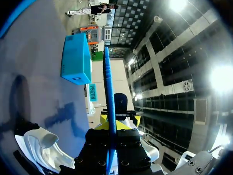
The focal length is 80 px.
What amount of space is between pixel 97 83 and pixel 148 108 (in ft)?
15.54

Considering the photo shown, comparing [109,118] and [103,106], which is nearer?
[109,118]

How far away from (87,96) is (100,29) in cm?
239.7

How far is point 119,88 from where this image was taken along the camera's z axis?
2.56 m

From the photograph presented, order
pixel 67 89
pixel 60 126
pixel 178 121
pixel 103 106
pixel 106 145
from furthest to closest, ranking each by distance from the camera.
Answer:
1. pixel 178 121
2. pixel 103 106
3. pixel 67 89
4. pixel 60 126
5. pixel 106 145

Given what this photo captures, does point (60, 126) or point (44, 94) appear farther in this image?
point (60, 126)

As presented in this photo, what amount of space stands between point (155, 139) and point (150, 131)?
0.79 meters

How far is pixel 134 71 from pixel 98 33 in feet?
17.12

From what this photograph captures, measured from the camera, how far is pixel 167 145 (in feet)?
11.84

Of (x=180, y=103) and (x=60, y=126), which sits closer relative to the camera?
(x=60, y=126)

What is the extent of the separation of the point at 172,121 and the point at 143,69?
4.11 meters

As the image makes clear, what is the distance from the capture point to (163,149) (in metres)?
3.74

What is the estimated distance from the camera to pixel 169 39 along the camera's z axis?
3137 mm

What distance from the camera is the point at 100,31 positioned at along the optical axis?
2432mm

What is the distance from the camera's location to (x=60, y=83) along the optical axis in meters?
0.36

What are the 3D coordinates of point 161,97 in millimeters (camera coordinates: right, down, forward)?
(2877, 629, 4601)

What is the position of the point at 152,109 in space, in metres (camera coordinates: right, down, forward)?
(2.641, 1.613, 5.347)

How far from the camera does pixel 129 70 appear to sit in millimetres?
7318

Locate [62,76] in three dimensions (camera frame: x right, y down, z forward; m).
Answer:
(-0.300, -0.066, 0.380)

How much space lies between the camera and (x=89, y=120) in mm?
1974

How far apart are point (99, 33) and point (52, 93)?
9.707ft

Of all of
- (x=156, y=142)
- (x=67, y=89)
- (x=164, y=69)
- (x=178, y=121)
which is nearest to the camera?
(x=67, y=89)

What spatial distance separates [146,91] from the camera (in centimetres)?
580.5
